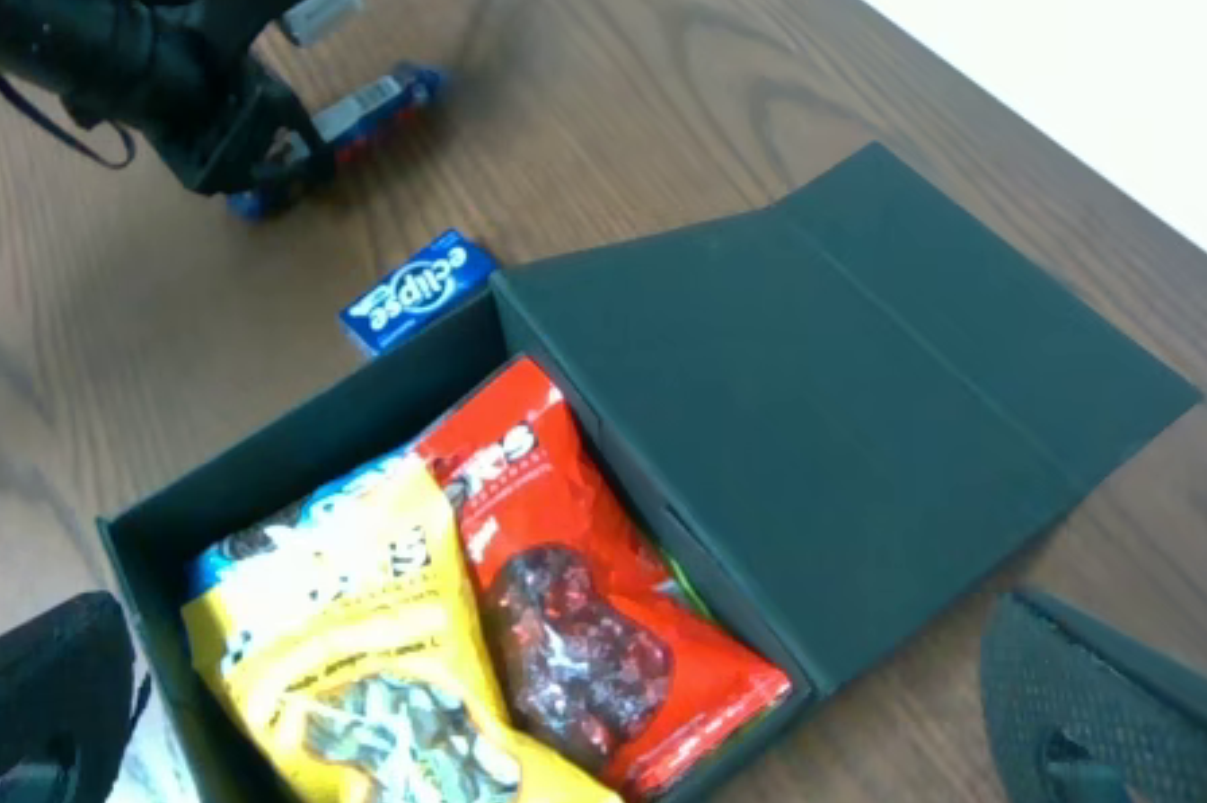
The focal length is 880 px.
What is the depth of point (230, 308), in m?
0.477
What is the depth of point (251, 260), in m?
0.492
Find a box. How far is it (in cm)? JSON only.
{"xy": [858, 397], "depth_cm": 37.9}
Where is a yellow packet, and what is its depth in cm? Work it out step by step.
Position in the image: (338, 637)
Edges: (279, 771), (486, 649)
Apparent size = √((486 − 279)² + (771 − 649)²) = 240 px
Physical size ≈ 8.2 cm
Depth = focal length × physical size ÷ apparent size = 880 × 8.2 ÷ 240 = 30.1 cm
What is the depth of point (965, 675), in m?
0.342
